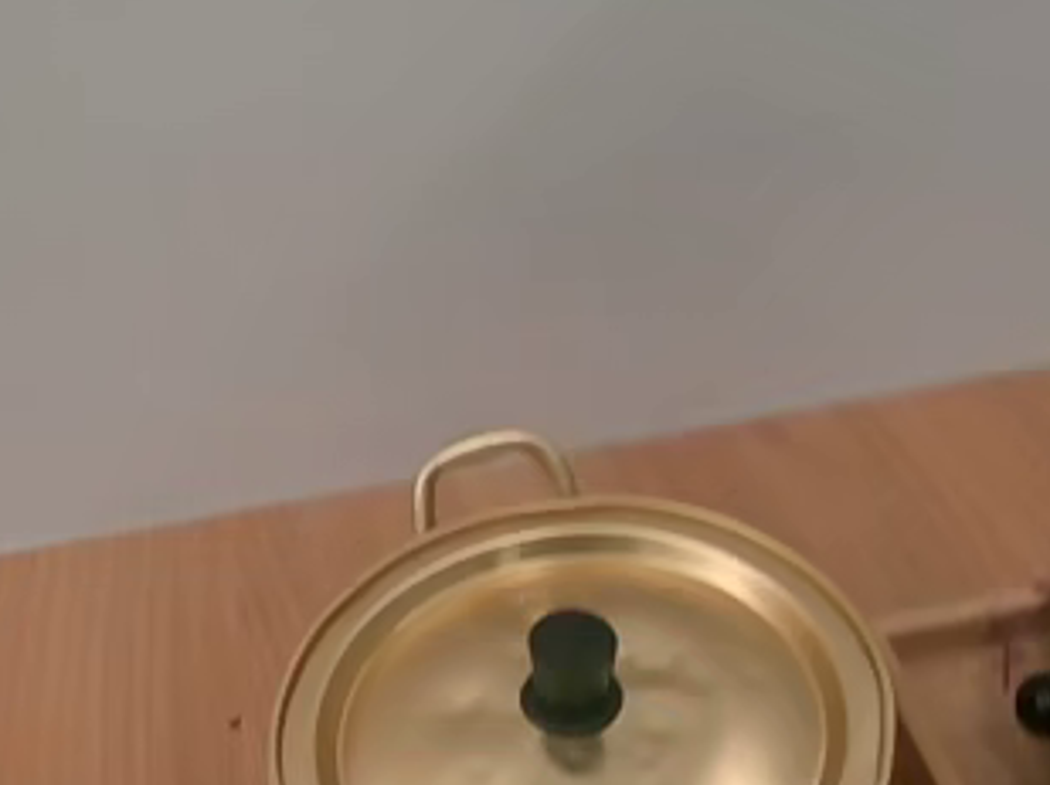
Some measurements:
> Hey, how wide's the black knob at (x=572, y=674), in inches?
0.9 inches
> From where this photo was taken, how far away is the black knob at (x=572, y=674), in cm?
33.8 centimeters
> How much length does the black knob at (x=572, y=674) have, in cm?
3.4 centimeters
